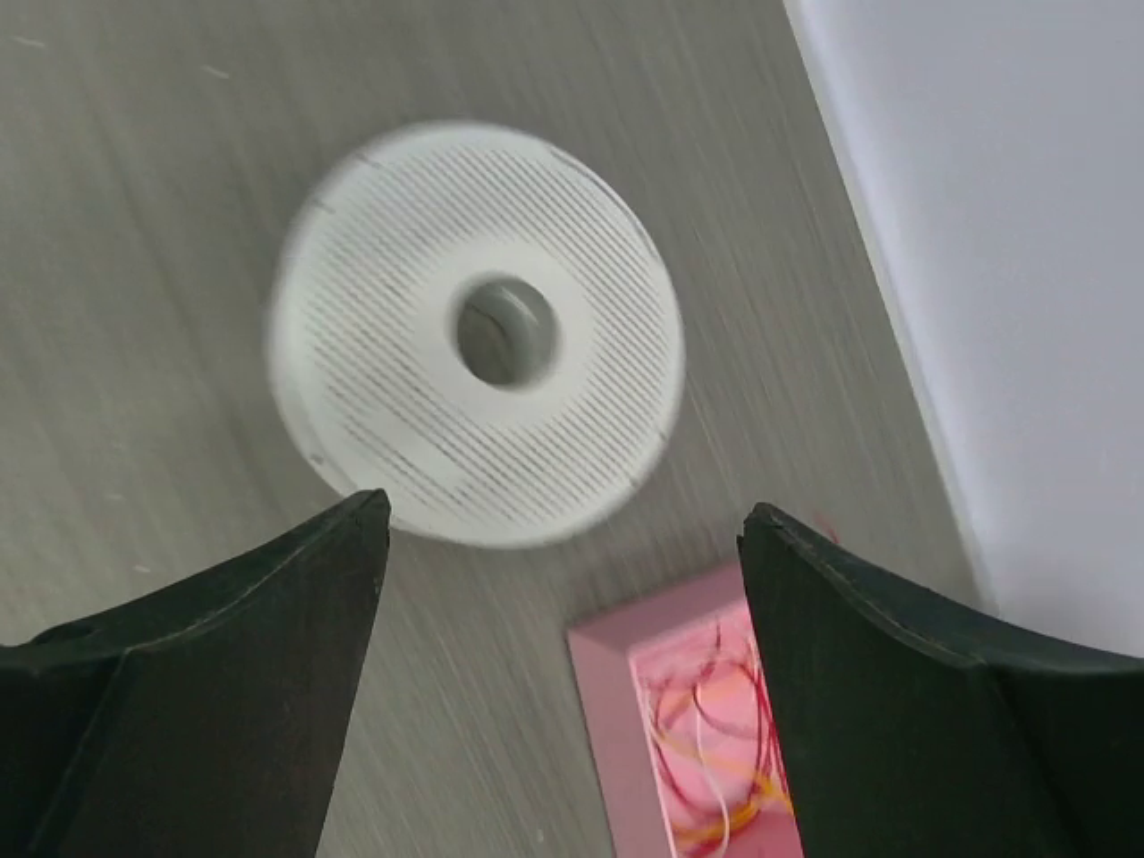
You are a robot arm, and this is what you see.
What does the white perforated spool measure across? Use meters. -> ~0.201 m
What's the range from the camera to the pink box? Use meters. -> ~0.421 m
